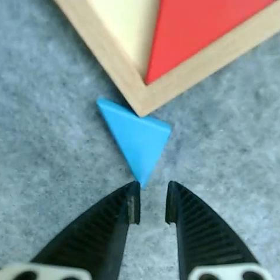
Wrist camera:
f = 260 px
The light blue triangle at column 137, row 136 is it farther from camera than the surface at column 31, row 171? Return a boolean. False
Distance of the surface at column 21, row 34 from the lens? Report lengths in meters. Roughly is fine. Depth: 0.11 meters.
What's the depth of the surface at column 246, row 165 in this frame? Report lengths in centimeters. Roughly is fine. Its depth is about 13 centimeters.
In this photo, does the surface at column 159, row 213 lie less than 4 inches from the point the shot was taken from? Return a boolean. False
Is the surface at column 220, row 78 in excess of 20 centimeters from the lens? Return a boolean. False
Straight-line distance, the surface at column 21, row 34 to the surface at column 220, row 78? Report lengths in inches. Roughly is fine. Roughly 3 inches in a straight line.
